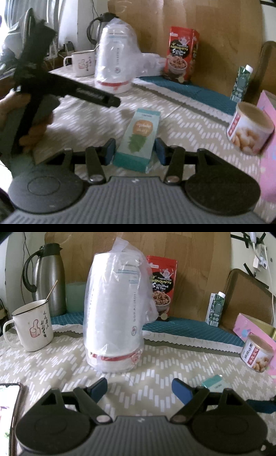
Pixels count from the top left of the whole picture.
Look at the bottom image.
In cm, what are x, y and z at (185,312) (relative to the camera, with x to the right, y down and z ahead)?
(16.6, -13.9, 45.1)

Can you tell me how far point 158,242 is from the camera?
0.317 metres

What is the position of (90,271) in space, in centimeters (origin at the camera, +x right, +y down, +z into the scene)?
(-5.9, -9.0, 12.0)

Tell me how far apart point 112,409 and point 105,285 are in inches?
5.17

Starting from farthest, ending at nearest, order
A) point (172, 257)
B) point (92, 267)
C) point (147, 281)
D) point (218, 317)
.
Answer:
point (218, 317)
point (172, 257)
point (147, 281)
point (92, 267)

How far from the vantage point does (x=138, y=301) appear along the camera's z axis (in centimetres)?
14.8

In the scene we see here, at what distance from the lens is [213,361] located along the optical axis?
0.211 metres

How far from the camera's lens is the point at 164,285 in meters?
0.311

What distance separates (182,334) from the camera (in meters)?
0.290

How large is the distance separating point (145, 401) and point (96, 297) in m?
0.127

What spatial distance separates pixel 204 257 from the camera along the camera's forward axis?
327 mm

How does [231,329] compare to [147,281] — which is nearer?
[147,281]

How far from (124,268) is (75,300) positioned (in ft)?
1.093

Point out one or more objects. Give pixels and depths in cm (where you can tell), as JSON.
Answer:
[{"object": "clear plastic bag", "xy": [113, 318]}, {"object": "patterned tablecloth", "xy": [51, 369], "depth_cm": 15.0}, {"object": "phone", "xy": [8, 404]}, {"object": "packet", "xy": [215, 384]}, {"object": "red snack pouch", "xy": [163, 289], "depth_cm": 31.6}, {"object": "pink box", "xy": [249, 330], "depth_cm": 27.3}]

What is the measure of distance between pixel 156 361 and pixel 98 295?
127 millimetres

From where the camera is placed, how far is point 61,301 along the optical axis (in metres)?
0.341

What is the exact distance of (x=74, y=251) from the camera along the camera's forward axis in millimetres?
324

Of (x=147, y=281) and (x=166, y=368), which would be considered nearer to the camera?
(x=147, y=281)
